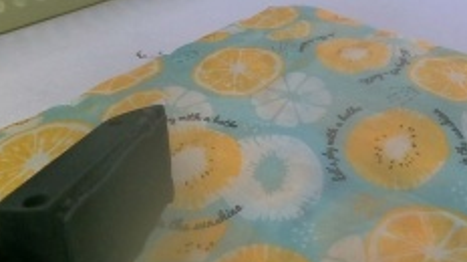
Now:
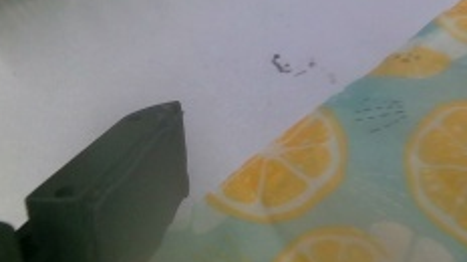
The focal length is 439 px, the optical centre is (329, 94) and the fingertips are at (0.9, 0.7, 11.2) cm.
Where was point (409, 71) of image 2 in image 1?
[208, 40]
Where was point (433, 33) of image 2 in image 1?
[228, 27]
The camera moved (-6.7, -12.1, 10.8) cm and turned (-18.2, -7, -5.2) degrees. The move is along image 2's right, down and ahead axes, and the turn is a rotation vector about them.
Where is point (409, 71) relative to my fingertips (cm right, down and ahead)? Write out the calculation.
In image 1: (208, 40)
Lens distortion: small
With the camera's turn undone = (208, 40) rotated by (18.2, 7, 5.2) degrees = (268, -119)
Shift in y = -119 - 71 = -190 px
Pixels from centre = -119 - 94 = -213 px
Depth = (focal length * move down - pixels from centre * move ahead) / shift = (439 * (-12.1) - (-213) * 10.8) / (-190) = (-5311.9 - (-2300.4)) / (-190) = -3011.5 / (-190) = 15.8 cm
Right of the camera = (x - centre x) * depth / focal length = (409 - 329) * 15.8 / 439 = 2.9 cm
Down from the camera = (y - centre y) * depth / focal length = (71 - 94) * 15.8 / 439 = -0.8 cm
From the fingertips = (right, down, depth) - fingertips = (2.9, -0.8, 15.8) - (0.9, 0.7, 11.2) = (2.0, -1.5, 4.6) cm
Would closing now pinch that exact spot? no
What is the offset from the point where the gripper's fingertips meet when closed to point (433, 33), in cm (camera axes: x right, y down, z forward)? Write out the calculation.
In image 1: (228, 27)
Lens distortion: small
With the camera's turn undone = (228, 27) rotated by (18.2, 7, 5.2) degrees = (289, -133)
Shift in y = -133 - 33 = -166 px
Pixels from centre = -133 - 94 = -227 px
Depth = (focal length * move down - pixels from centre * move ahead) / shift = (439 * (-12.1) - (-227) * 10.8) / (-166) = (-5311.9 - (-2451.6)) / (-166) = -2860.3 / (-166) = 17.2 cm
Right of the camera = (x - centre x) * depth / focal length = (433 - 329) * 17.2 / 439 = 4.1 cm
Down from the camera = (y - centre y) * depth / focal length = (33 - 94) * 17.2 / 439 = -2.4 cm
From the fingertips = (right, down, depth) - fingertips = (4.1, -2.4, 17.2) - (0.9, 0.7, 11.2) = (3.2, -3.1, 6.0) cm
Would closing now pinch that exact spot? no
